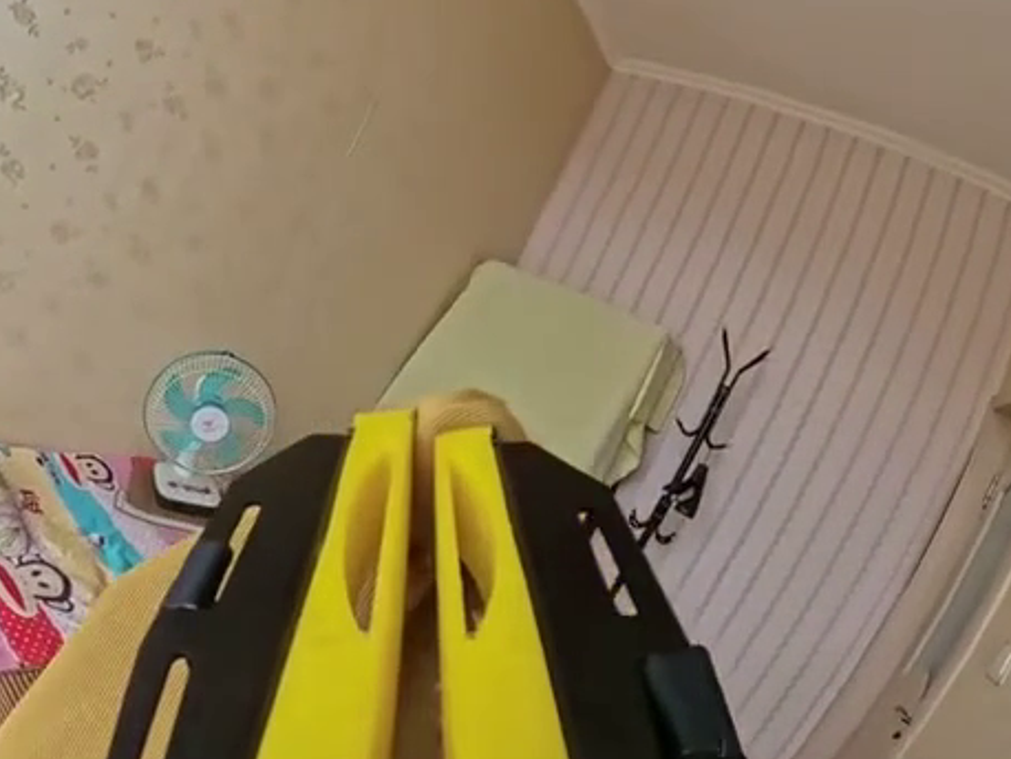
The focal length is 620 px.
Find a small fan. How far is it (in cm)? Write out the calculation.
Pixel: (208, 415)
Edges: (146, 432), (270, 432)
Apparent size = 270 − 146 = 124 px
True size ≈ 34.5 cm
Distance = focal length × true size / apparent size = 620 × 34.5 / 124 = 172.5 cm
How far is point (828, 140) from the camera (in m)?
2.22
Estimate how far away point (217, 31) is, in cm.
138.6
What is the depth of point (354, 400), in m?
2.40
